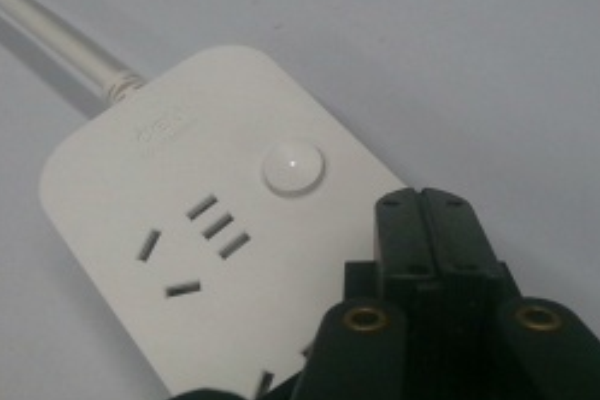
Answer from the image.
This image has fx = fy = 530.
the round white button located at (295, 165) to the power strip located at (213, 186) straight line = 2 cm
the power strip observed depth = 12 cm
